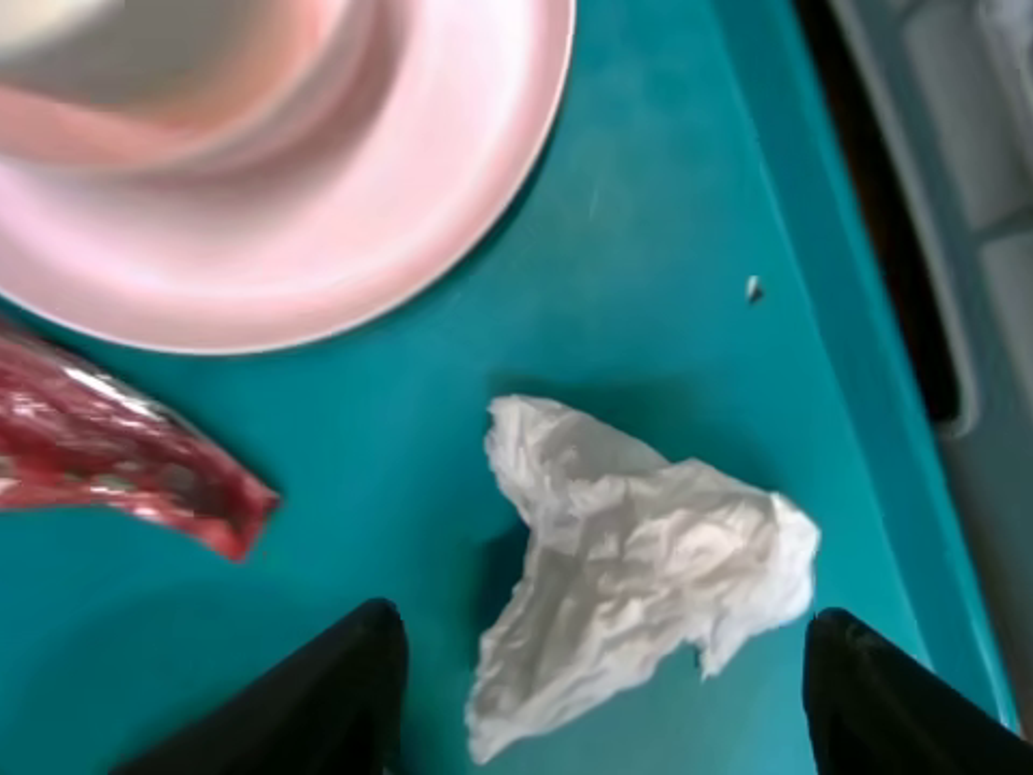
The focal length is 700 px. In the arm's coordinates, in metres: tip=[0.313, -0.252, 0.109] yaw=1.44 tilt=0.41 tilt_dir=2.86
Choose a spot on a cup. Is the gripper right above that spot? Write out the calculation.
Cup: pixel (87, 52)
Where the gripper would land: (580, 502)
Error right in the picture ≈ -0.134 m
Error up in the picture ≈ 0.119 m
Picture right, in the arm's axes = (cos(yaw), sin(yaw)) = (cos(1.44), sin(1.44)) = (0.130, 0.991)
Picture up, in the arm's axes = (-sin(yaw), cos(yaw)) = (-0.991, 0.130)
Move = error right * picture right + error up * picture up = -0.134 * (0.130, 0.991) + 0.119 * (-0.991, 0.130) = (-0.135, -0.117) m
Target = tip + move = (0.313, -0.252) + (-0.135, -0.117) = (0.178, -0.369) m
Distance to move = sqrt((-0.135)^2 + (-0.117)^2) = 0.179 m
Lined up (within 0.02 m)? 0.179 >= 0.02, so no
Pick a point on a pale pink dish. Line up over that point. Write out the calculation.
Pale pink dish: pixel (246, 261)
Where the gripper would land: (580, 502)
Error right in the picture ≈ -0.091 m
Error up in the picture ≈ 0.063 m
Picture right, in the arm's axes = (cos(yaw), sin(yaw)) = (cos(1.44), sin(1.44)) = (0.130, 0.991)
Picture up, in the arm's axes = (-sin(yaw), cos(yaw)) = (-0.991, 0.130)
Move = error right * picture right + error up * picture up = -0.091 * (0.130, 0.991) + 0.063 * (-0.991, 0.130) = (-0.074, -0.082) m
Target = tip + move = (0.313, -0.252) + (-0.074, -0.082) = (0.239, -0.334) m
Distance to move = sqrt((-0.074)^2 + (-0.082)^2) = 0.110 m
Already lined up (within 0.02 m)? 0.110 >= 0.02, so no
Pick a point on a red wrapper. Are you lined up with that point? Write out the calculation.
Red wrapper: pixel (39, 433)
Where the gripper would land: (580, 502)
Error right in the picture ≈ -0.137 m
Error up in the picture ≈ 0.017 m
Picture right, in the arm's axes = (cos(yaw), sin(yaw)) = (cos(1.44), sin(1.44)) = (0.130, 0.991)
Picture up, in the arm's axes = (-sin(yaw), cos(yaw)) = (-0.991, 0.130)
Move = error right * picture right + error up * picture up = -0.137 * (0.130, 0.991) + 0.017 * (-0.991, 0.130) = (-0.035, -0.134) m
Target = tip + move = (0.313, -0.252) + (-0.035, -0.134) = (0.278, -0.386) m
Distance to move = sqrt((-0.035)^2 + (-0.134)^2) = 0.138 m
Lined up (within 0.02 m)? 0.138 >= 0.02, so no
